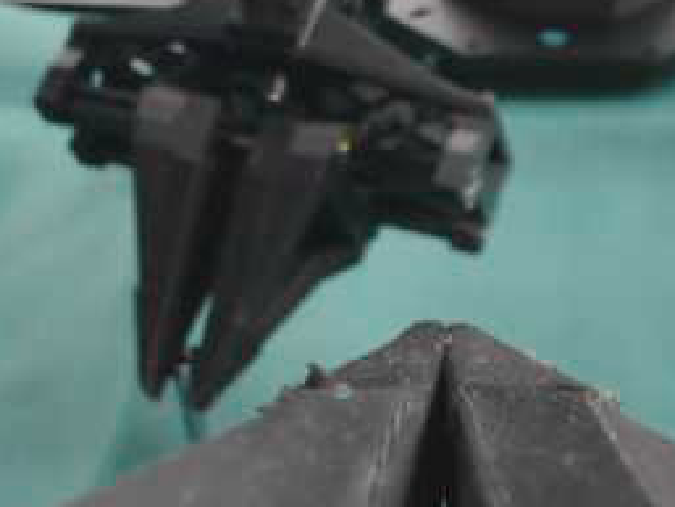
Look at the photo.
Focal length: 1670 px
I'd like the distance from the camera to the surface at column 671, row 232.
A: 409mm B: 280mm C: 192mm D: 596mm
D
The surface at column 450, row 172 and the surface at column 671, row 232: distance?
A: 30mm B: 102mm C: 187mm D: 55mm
C
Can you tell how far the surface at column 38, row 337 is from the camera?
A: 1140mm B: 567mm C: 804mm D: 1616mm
B
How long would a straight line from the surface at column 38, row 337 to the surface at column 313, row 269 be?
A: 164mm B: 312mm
A
